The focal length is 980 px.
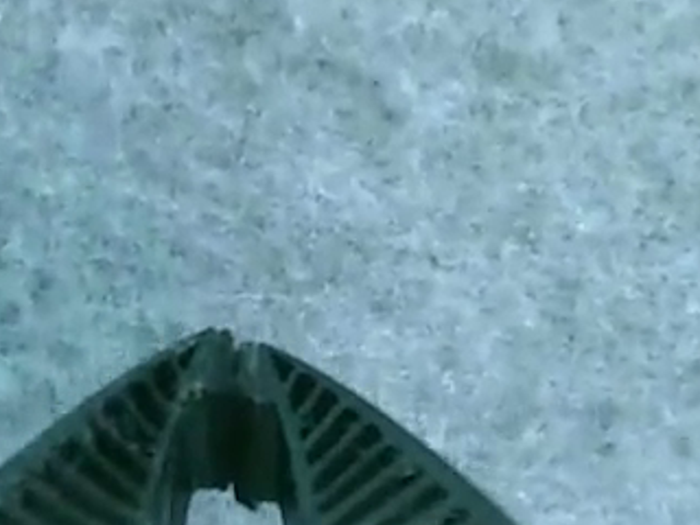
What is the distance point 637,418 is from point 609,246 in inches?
1.02

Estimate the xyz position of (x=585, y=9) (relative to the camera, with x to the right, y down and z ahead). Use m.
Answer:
(0.037, -0.040, 0.156)

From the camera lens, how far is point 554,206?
0.15 meters

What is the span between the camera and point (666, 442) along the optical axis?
15.0 centimetres

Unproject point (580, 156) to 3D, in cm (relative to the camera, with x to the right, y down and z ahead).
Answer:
(3.6, -1.6, 15.3)

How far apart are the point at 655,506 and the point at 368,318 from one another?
0.05 m

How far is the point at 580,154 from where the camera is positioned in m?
0.15

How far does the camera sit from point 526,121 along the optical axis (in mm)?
153

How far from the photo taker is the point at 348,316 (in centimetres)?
14.7

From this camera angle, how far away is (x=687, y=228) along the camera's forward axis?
0.15 m

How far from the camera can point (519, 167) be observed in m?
0.15

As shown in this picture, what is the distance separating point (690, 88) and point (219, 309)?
8.1 cm

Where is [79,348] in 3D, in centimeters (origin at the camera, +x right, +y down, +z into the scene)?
(-3.9, 1.2, 14.1)

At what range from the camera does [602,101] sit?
0.15 metres

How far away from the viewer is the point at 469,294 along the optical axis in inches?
5.87
